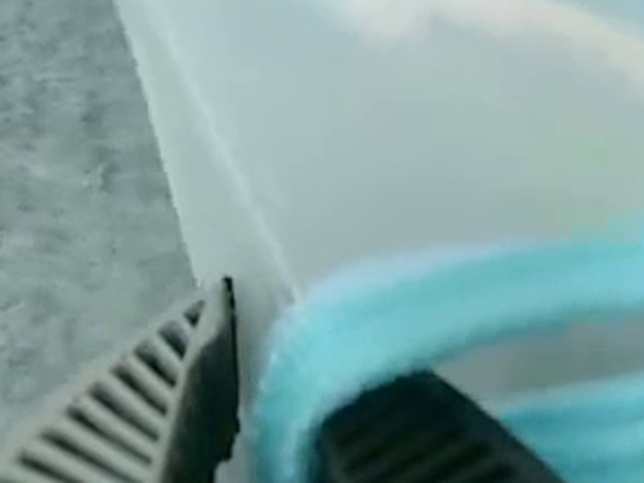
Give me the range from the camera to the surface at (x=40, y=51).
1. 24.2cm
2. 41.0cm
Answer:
1.
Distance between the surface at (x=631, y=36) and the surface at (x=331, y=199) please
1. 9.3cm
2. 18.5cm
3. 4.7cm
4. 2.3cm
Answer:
1.
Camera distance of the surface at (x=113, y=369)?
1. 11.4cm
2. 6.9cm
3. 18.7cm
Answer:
1.
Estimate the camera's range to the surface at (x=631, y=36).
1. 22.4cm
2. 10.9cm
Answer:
1.
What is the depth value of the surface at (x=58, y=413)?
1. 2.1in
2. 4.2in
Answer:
2.
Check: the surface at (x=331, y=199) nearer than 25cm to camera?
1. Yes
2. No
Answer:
1.
